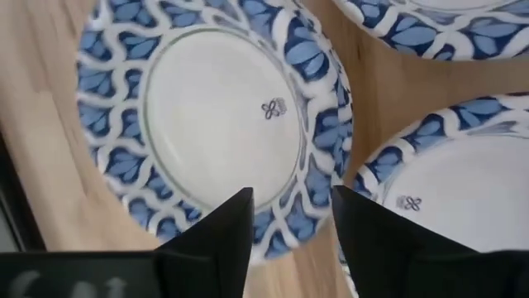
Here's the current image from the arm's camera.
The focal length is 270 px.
Lining the jaws up with the top bowl located at (449, 30) requires a translation of 8.2 centimetres right and 6.8 centimetres up.
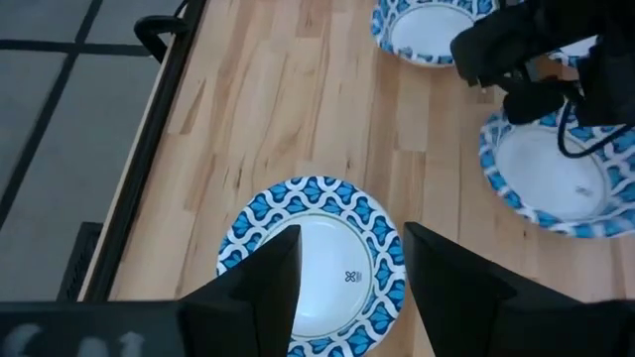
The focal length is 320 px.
Lining the jaws up with the bowl located at (353, 271) requires a translation of 2.4 centimetres right and 14.9 centimetres down.
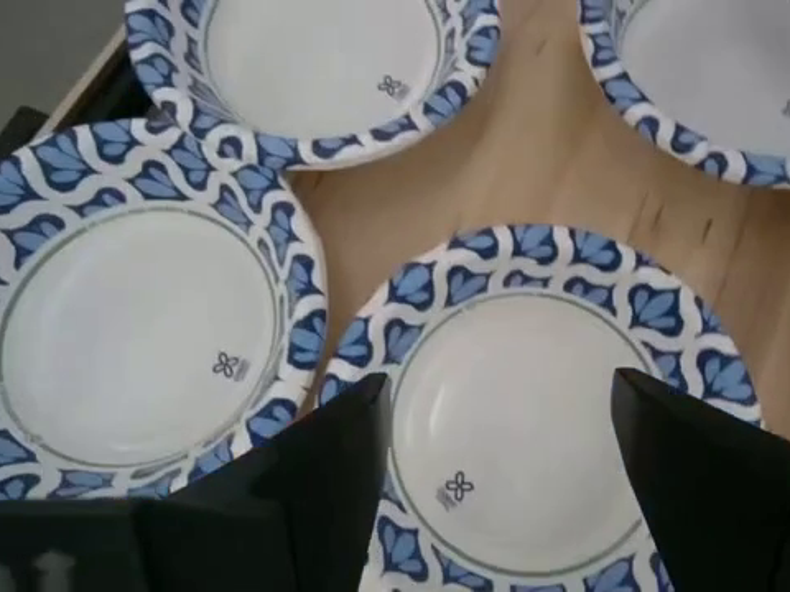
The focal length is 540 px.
Lining the jaws up with the top bowl located at (306, 83) requires a translation of 9.2 centimetres left and 7.0 centimetres up.
